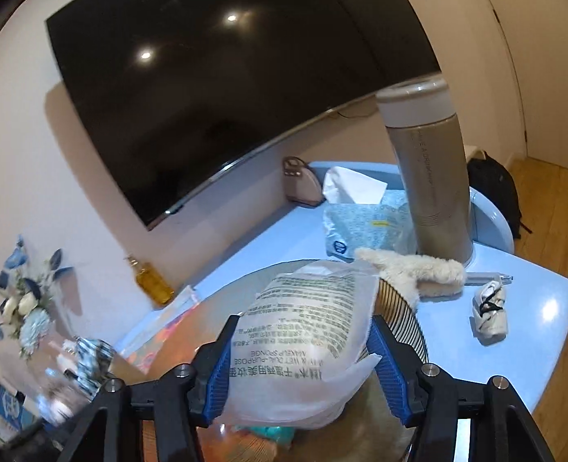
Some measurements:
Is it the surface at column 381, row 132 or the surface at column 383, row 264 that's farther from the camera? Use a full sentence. Between the surface at column 383, row 264 and the surface at column 381, row 132, the one that lies farther from the camera is the surface at column 381, row 132.
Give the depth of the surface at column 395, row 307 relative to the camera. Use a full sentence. The depth of the surface at column 395, row 307 is 19.2 cm.
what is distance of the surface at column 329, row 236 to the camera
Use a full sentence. Along the camera's viewing axis, the surface at column 329, row 236 is 37.4 cm out.
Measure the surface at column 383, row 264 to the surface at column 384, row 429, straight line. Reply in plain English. Straight-line distance, the surface at column 383, row 264 to the surface at column 384, row 429: 16.9 cm.
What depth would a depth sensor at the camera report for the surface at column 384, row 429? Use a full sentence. The picture puts the surface at column 384, row 429 at a depth of 14.5 cm.
